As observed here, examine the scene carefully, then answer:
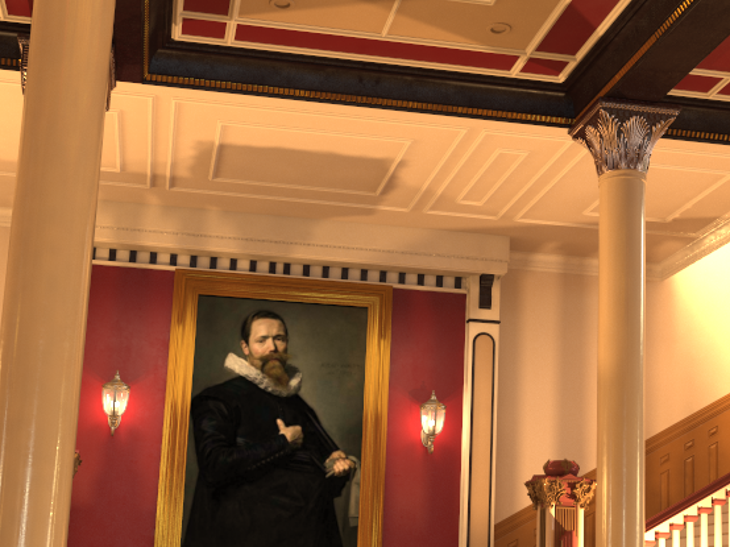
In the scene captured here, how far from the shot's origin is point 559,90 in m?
9.41

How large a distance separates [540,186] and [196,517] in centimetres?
510

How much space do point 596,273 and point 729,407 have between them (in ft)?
7.77

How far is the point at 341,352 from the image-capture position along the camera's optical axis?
1323 centimetres

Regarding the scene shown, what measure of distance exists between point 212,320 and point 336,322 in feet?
4.70

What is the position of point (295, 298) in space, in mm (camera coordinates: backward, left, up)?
(-13286, 784, -301)

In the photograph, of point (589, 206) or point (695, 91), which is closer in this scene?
point (695, 91)

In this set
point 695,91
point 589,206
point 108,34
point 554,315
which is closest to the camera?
point 108,34

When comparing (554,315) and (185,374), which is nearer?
(185,374)

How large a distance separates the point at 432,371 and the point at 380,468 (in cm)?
132

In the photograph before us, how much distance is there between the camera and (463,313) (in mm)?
13651

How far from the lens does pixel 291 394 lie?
1299cm

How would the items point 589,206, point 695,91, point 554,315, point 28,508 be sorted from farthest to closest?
point 554,315 > point 589,206 > point 695,91 > point 28,508

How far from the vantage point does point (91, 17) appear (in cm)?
508

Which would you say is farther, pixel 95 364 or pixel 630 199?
pixel 95 364

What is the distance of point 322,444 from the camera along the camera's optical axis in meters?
12.9

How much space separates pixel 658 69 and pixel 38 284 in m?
5.29

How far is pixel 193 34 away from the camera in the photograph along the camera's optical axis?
880cm

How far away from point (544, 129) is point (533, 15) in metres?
2.32

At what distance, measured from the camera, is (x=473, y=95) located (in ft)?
30.7

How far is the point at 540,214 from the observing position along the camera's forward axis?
1282cm

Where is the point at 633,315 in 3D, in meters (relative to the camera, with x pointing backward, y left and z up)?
(-8.65, -2.03, -0.33)

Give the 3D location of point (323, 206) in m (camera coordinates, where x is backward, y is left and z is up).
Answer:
(-12.77, 0.46, 0.72)
